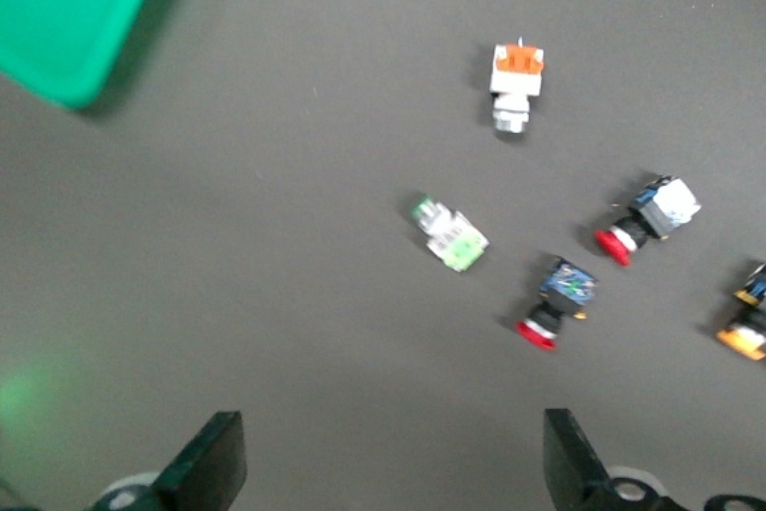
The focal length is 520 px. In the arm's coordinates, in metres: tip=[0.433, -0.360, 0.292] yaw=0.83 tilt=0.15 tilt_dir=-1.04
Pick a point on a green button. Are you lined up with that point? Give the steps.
Green button: at (451, 235)
Where the gripper would land: (429, 249)
Error right in the image ~ 0.018 m
Error up in the image ~ 0.013 m
Image right, in the arm's axes = (cos(yaw), sin(yaw)) = (cos(0.83), sin(0.83)) = (0.675, 0.738)
Image up, in the arm's axes = (-sin(yaw), cos(yaw)) = (-0.738, 0.675)
Move = error right * image right + error up * image up = 0.018 * (0.675, 0.738) + 0.013 * (-0.738, 0.675) = (0.003, 0.022) m
Goal = tip + move = (0.433, -0.360) + (0.003, 0.022) = (0.436, -0.338) m
Length of the move = sqrt(0.003**2 + 0.022**2) = 0.022 m
Lined up (within 0.02 m)? 0.022 >= 0.02, so no
